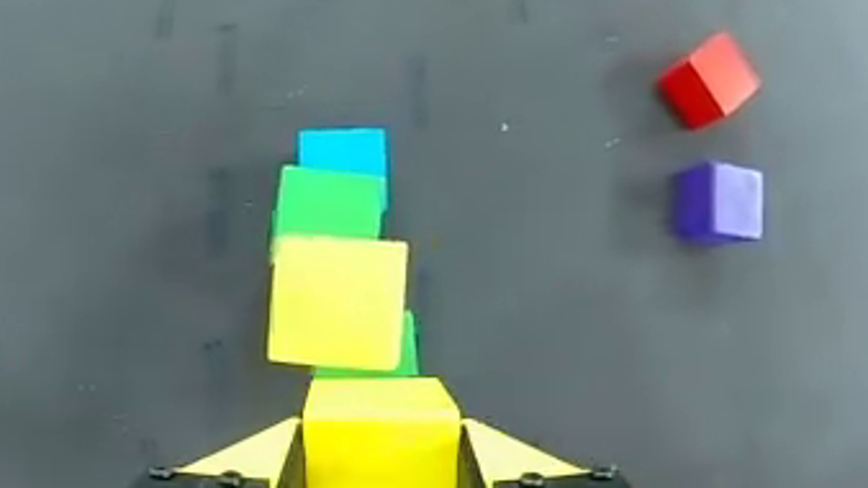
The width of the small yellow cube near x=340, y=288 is 3.2 centimeters.
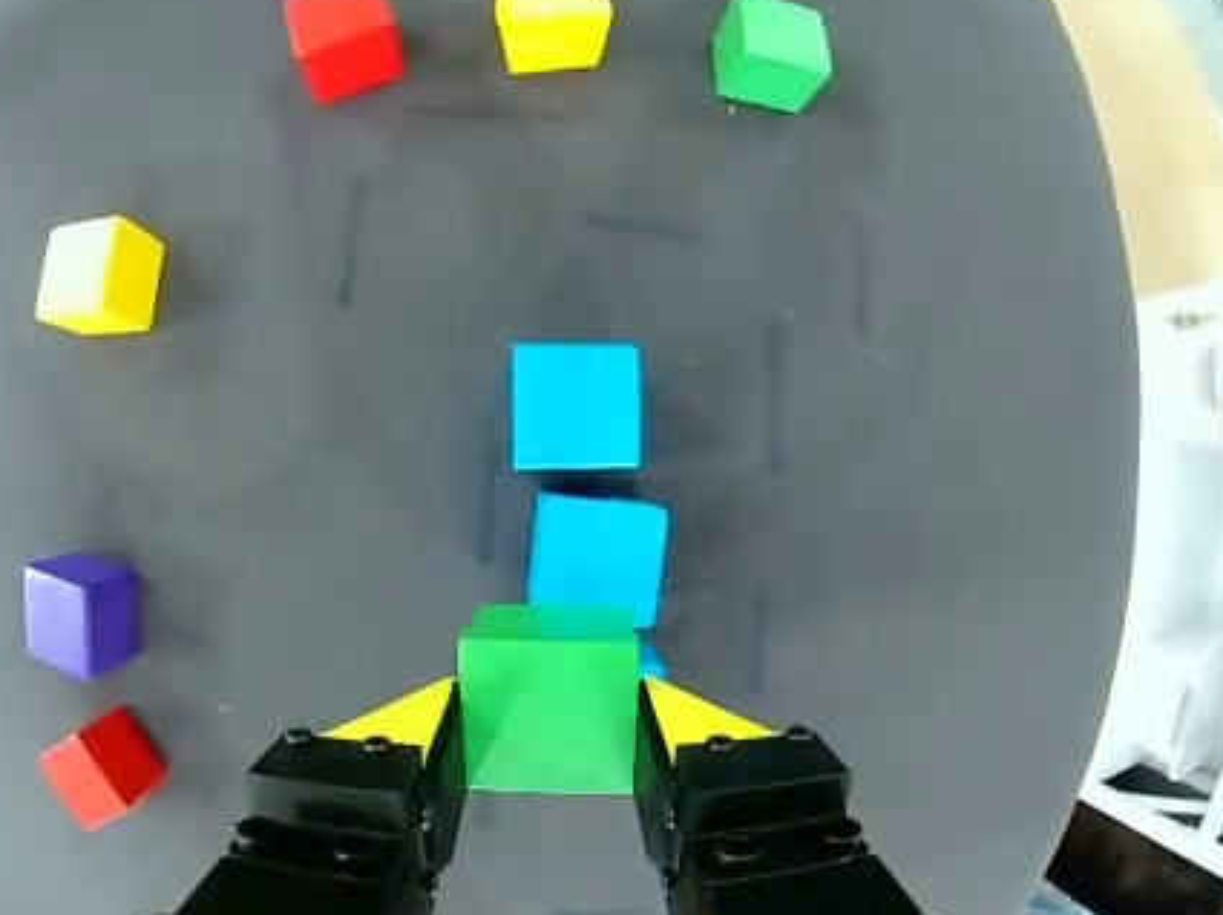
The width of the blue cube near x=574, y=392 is 2.9 centimeters.
